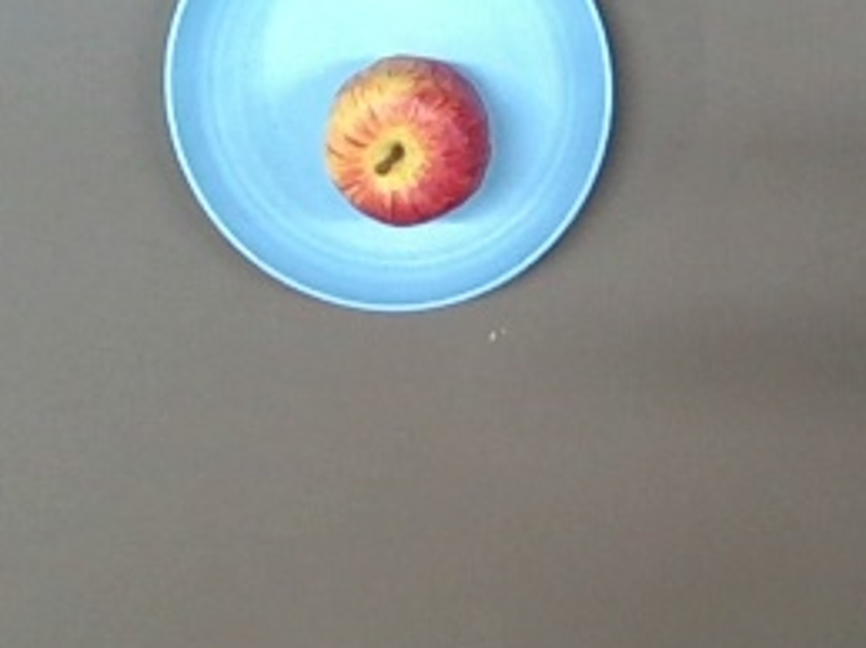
How wide is the apple @ (406, 121) from the gripper's point of view, in meters? Format: JSON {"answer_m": 0.07}
